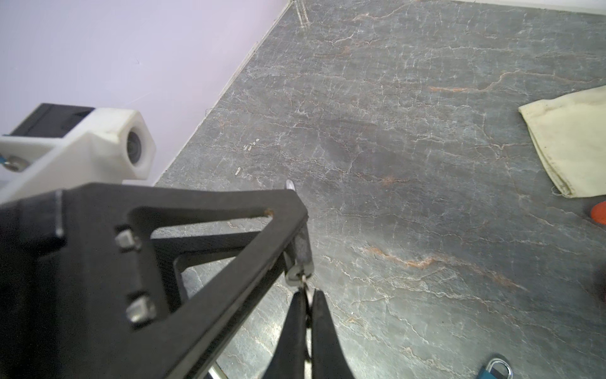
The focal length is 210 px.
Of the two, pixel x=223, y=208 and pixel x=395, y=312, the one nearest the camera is pixel x=223, y=208.
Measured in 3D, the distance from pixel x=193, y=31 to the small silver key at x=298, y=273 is 53 cm.
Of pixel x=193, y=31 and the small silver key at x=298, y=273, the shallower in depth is the small silver key at x=298, y=273.
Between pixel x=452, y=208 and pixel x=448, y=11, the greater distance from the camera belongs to pixel x=448, y=11.
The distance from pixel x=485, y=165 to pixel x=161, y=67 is 58 cm.
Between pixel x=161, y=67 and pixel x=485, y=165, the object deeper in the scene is pixel x=161, y=67.
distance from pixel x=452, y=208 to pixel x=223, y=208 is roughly 30 cm
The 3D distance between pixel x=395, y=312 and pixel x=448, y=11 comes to 50 cm.
